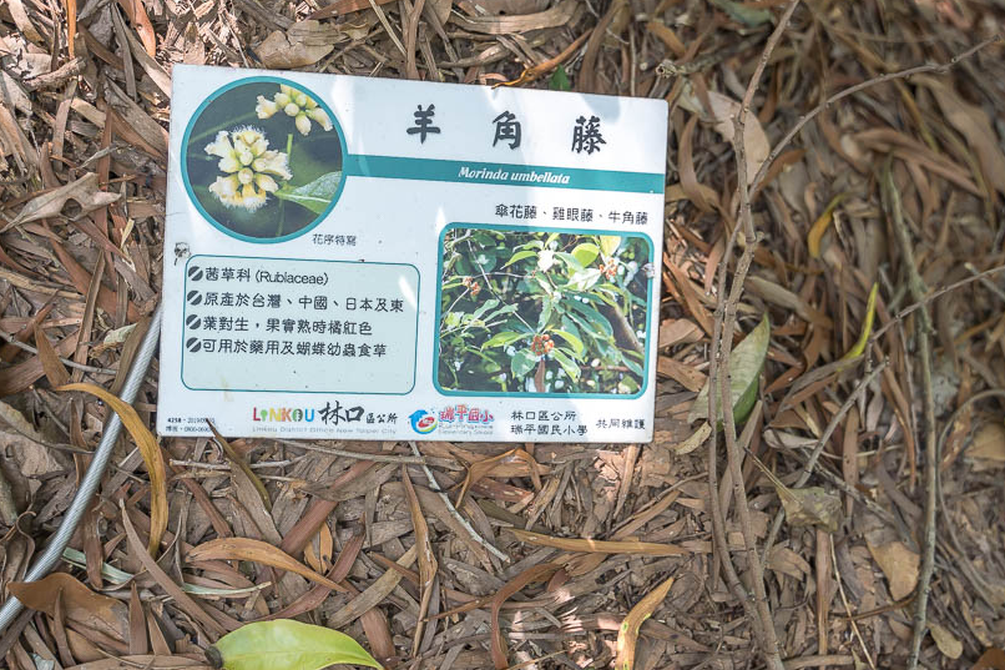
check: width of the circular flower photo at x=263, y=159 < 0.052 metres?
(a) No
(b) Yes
(a)
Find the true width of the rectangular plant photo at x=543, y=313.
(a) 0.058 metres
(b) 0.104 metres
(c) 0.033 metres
(b)
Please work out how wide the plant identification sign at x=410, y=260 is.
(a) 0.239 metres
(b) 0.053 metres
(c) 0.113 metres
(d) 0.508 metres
(a)
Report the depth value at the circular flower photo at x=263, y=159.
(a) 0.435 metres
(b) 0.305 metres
(a)
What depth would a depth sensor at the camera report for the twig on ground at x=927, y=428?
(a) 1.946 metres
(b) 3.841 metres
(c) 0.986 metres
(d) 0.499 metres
(d)
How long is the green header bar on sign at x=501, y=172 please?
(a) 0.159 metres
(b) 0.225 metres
(a)
